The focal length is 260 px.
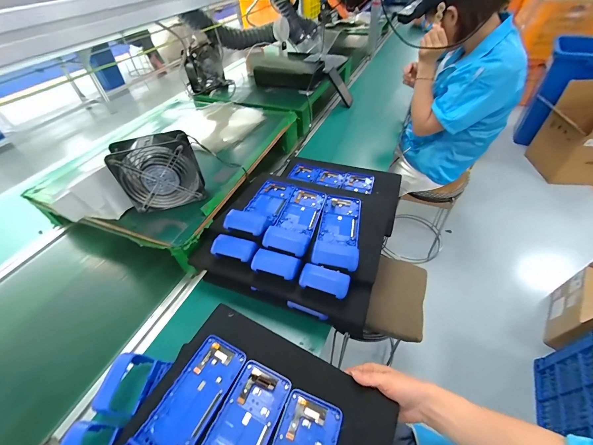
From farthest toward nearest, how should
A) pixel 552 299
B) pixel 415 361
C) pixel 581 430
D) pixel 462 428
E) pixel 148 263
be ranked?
pixel 415 361 > pixel 552 299 > pixel 581 430 > pixel 148 263 > pixel 462 428

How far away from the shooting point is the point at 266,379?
41.2 centimetres

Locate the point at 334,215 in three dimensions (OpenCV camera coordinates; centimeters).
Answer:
(8.5, -1.5, 58.4)

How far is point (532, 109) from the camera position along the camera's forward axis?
6.807 ft

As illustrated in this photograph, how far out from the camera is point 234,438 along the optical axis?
36.6 cm

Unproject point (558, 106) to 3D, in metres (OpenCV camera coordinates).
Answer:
(1.723, -0.765, 1.719)

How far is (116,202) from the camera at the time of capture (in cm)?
58.1

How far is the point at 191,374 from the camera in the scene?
42.2cm

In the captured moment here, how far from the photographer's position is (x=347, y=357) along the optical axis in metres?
1.191

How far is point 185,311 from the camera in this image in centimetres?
53.3

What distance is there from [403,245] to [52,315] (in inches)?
70.74

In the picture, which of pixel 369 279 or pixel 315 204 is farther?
pixel 315 204

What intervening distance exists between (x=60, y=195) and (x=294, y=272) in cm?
47.6

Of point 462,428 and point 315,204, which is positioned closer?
point 462,428

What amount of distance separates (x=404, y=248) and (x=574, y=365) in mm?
1001

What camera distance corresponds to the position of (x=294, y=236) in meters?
0.478

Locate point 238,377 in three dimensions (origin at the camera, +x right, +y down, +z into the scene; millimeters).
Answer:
(-92, 246, 415)

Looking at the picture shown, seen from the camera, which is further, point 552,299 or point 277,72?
point 552,299

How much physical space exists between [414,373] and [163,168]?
1651mm

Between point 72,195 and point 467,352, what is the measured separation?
5.824 ft

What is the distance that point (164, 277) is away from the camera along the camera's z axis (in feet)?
2.173

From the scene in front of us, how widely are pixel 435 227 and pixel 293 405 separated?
1.568 metres

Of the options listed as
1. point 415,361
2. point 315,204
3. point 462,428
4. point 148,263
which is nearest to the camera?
point 462,428
